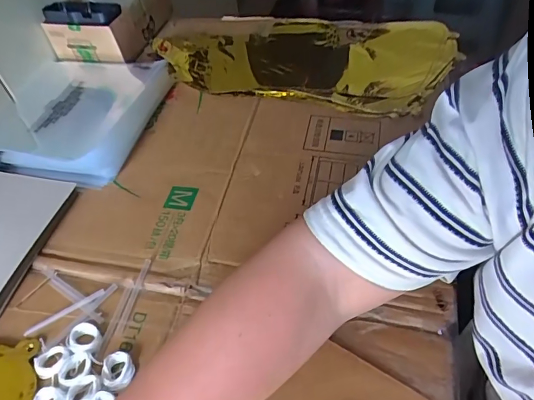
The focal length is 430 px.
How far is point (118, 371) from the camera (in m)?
0.36
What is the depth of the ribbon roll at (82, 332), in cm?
38.9
